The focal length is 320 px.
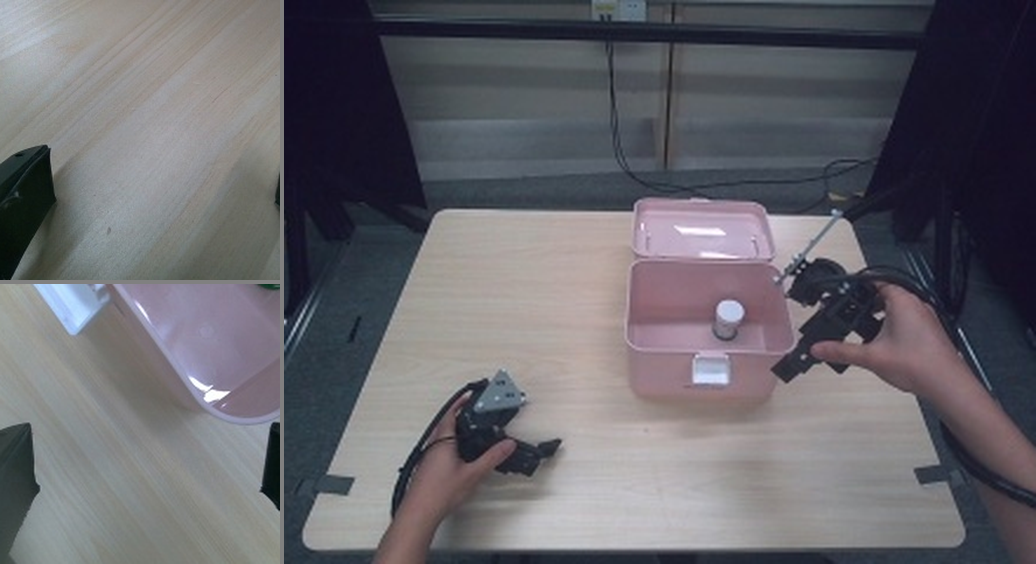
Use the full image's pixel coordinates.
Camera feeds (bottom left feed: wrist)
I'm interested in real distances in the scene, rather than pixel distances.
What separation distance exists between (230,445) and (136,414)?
0.259 feet

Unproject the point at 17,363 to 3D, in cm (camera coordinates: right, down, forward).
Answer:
(-10.4, -5.1, 26.7)

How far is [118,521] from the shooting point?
271 mm

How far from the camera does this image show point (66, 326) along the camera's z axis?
0.534ft

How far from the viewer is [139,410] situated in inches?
10.45

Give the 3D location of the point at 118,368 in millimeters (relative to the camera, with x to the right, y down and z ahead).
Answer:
(-18, -46, 264)

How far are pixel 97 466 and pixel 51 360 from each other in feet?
0.316

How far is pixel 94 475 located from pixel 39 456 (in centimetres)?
5.0

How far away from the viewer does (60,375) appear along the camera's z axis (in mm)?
266

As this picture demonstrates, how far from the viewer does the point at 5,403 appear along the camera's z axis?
26.9cm

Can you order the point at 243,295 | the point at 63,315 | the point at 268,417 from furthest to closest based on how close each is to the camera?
the point at 243,295 > the point at 63,315 > the point at 268,417

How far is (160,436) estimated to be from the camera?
10.47 inches

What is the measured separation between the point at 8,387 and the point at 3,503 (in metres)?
0.214

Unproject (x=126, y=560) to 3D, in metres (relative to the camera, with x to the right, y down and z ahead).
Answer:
(-0.012, 0.115, 0.272)

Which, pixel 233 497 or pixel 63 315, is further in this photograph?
pixel 233 497

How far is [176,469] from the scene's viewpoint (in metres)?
0.267

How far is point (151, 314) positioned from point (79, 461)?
134mm

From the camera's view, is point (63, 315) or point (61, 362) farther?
point (61, 362)

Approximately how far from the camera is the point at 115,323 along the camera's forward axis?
0.858 feet

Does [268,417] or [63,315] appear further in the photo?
[63,315]

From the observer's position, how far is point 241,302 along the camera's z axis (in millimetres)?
256

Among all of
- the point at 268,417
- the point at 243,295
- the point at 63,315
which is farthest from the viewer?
the point at 243,295

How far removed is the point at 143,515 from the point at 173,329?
153 mm
